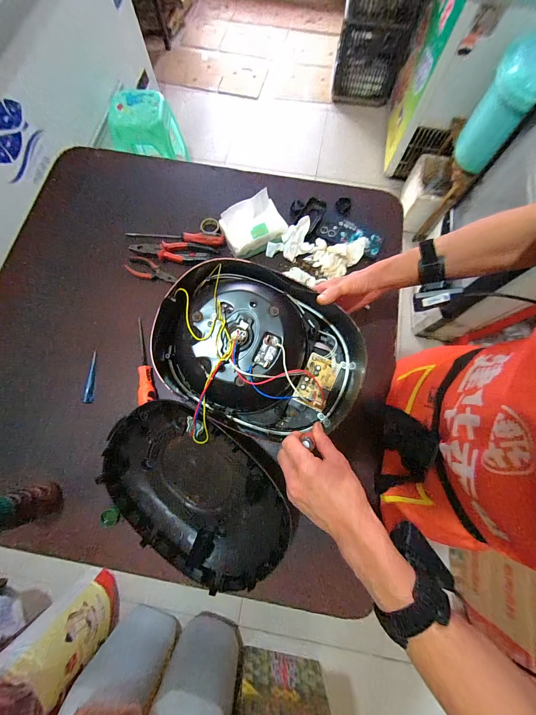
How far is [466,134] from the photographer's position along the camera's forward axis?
107.7 centimetres

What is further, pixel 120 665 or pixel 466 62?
pixel 466 62

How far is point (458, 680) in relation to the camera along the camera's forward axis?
222 millimetres

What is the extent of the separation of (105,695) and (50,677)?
0.591ft

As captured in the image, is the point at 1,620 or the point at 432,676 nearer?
the point at 432,676

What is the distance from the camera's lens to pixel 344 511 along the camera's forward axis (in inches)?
11.58

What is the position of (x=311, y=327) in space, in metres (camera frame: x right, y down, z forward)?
(0.084, -0.057, 0.511)

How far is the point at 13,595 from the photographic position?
45.04 inches

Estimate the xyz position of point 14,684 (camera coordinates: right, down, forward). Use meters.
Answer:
(-0.684, 0.884, 0.716)

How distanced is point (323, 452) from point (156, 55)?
2.89 meters

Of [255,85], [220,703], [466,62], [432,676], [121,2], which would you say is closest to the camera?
[432,676]

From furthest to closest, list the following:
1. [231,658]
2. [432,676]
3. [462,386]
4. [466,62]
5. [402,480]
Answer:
1. [466,62]
2. [231,658]
3. [402,480]
4. [462,386]
5. [432,676]

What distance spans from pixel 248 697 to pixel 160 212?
1.56 m

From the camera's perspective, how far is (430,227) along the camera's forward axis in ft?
4.71

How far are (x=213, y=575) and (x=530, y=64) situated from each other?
1.79 m

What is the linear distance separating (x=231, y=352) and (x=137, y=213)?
693mm

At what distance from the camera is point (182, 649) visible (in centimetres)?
96.6

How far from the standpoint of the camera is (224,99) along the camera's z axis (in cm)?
184.0

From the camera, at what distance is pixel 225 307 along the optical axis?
417 mm

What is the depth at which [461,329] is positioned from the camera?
1222mm

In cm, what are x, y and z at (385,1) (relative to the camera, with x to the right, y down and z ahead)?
(62.0, -188.2, 140.2)

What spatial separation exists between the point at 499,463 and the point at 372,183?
1.92 meters

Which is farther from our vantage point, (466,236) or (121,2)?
(121,2)
